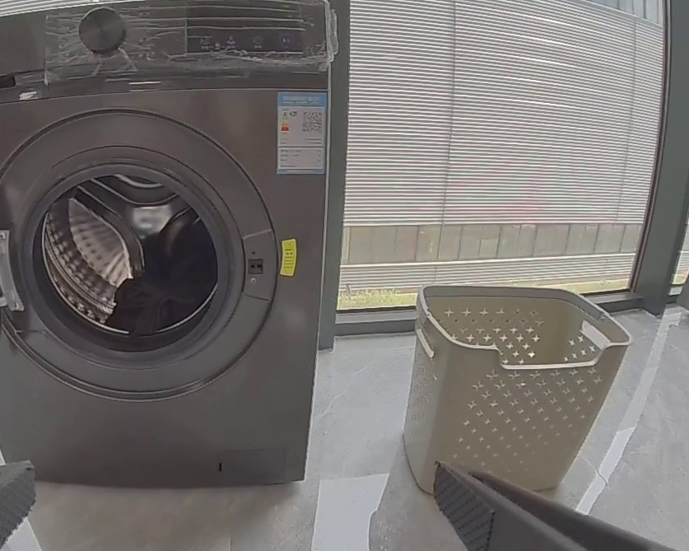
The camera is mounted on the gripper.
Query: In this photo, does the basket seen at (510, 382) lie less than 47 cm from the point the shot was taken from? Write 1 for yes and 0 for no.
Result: 0
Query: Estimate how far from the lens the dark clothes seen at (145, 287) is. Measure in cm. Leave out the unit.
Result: 64.7
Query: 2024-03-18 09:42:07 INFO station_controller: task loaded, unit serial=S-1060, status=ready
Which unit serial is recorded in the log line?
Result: Unit serial S-1060
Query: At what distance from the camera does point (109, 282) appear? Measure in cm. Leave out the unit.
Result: 62.2
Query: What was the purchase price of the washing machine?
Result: The purchase price cannot be determined from the photo.
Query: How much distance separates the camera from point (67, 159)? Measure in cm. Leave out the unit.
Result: 47.5
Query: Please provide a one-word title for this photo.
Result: Laundry
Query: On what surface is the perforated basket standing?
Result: A grey floor
